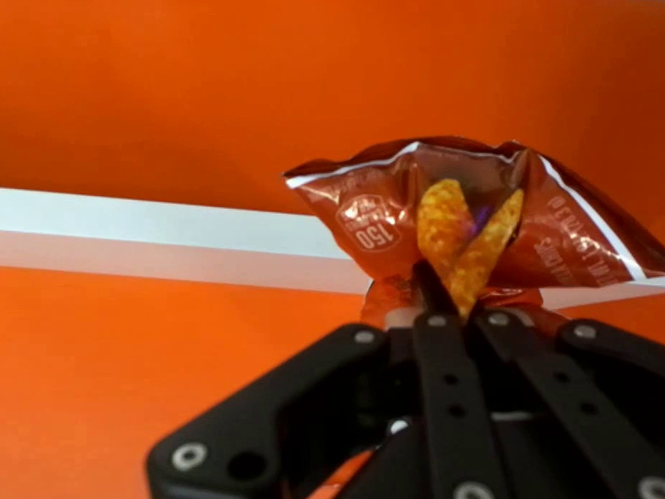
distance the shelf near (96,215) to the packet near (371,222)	0.22 metres
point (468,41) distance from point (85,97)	0.43 metres
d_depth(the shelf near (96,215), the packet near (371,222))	0.16 metres
